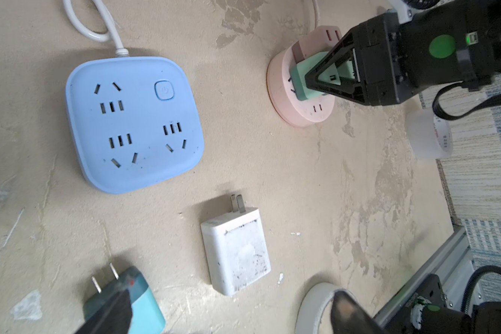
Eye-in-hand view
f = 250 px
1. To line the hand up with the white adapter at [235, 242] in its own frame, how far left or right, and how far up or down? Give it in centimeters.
0.5 centimetres to the right, then 9.6 centimetres down
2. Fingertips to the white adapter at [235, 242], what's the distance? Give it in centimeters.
13.6 centimetres
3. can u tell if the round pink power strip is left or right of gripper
right
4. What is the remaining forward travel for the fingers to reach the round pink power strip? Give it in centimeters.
23.0 centimetres
